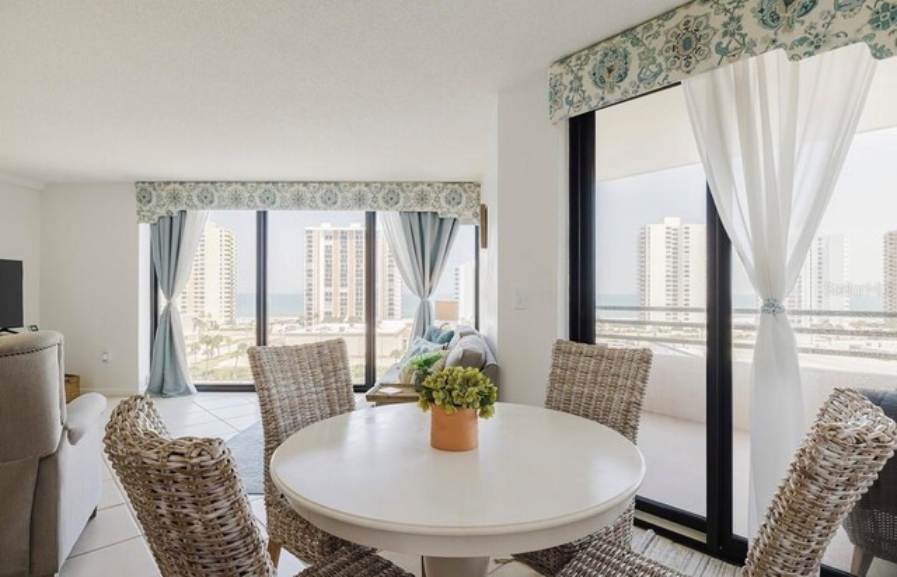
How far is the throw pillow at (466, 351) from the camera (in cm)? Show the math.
Endpoints: (445, 359), (486, 359)
Real span ≈ 26.6 cm
Apparent span = 486 − 445 = 41 px
Focal length ≈ 460 px
Depth = focal length × real span / apparent span = 460 × 26.6 / 41 = 298.4 cm
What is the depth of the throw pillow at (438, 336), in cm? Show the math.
Endpoints: (424, 335), (453, 335)
Real span ≈ 31.2 cm
Apparent span = 453 − 424 = 29 px
Depth = focal length × real span / apparent span = 460 × 31.2 / 29 = 494.9 cm
